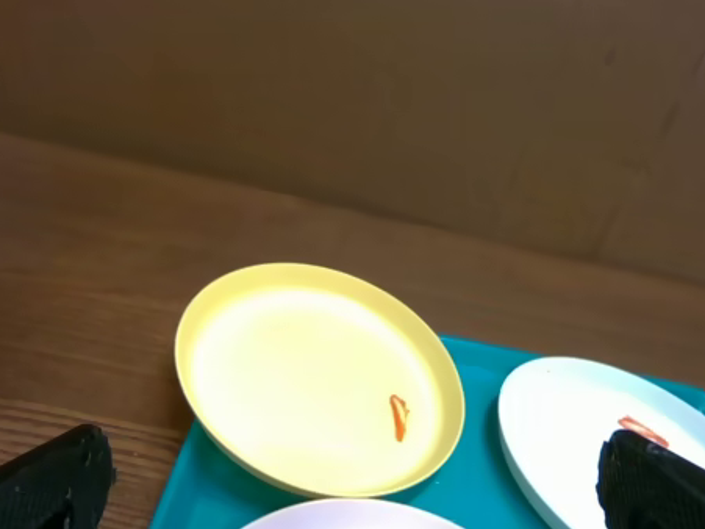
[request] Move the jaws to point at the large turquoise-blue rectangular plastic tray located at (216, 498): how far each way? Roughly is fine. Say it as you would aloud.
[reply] Left seventy-one millimetres, down one hundred forty-four millimetres.
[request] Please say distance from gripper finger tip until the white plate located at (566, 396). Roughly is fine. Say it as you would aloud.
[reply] Three hundred eleven millimetres.
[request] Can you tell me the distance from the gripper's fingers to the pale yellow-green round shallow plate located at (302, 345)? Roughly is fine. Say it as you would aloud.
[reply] Two hundred fifty-nine millimetres.
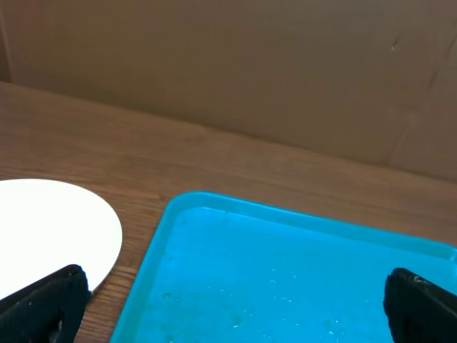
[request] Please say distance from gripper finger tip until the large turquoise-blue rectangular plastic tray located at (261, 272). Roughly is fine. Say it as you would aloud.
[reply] Two hundred thirty-five millimetres.
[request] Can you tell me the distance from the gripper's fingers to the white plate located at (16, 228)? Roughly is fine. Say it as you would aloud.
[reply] Two hundred ninety-three millimetres.
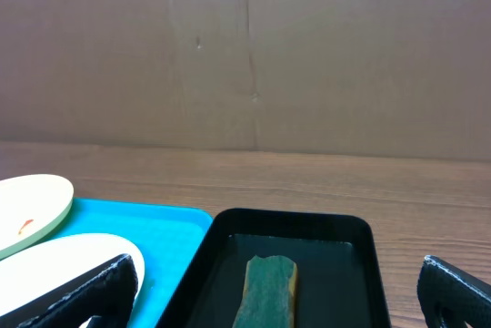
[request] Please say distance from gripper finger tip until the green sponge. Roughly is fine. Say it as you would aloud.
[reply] One hundred ninety-two millimetres.
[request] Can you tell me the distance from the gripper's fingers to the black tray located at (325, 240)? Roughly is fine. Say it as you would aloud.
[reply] Two hundred ninety millimetres.
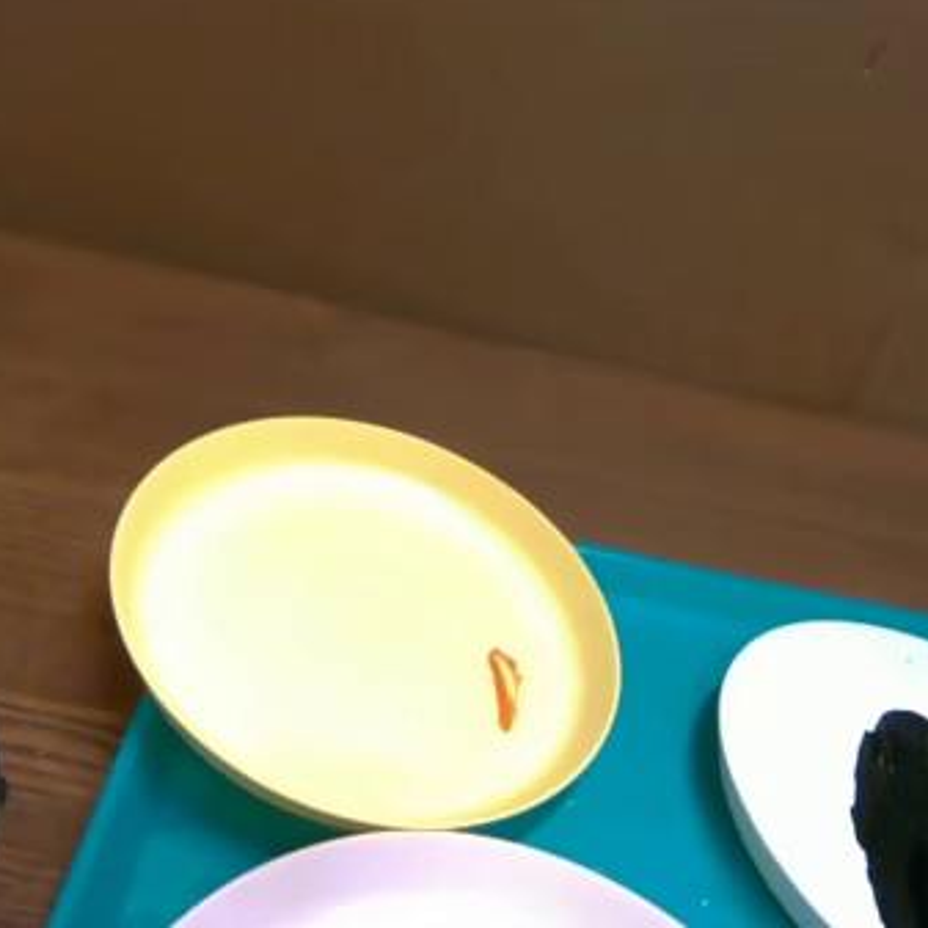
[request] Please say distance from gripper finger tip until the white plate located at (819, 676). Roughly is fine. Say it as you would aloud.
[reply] Three hundred sixteen millimetres.
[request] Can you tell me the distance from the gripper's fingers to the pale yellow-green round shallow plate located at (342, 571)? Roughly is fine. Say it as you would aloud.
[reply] Two hundred fifty-eight millimetres.
